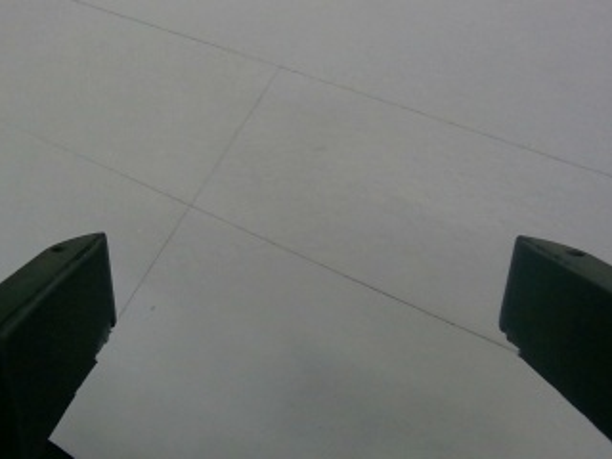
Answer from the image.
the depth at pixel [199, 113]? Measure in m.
approx. 0.211 m

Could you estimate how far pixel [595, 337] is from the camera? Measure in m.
approx. 0.076 m

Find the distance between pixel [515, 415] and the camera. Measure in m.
approx. 0.158 m

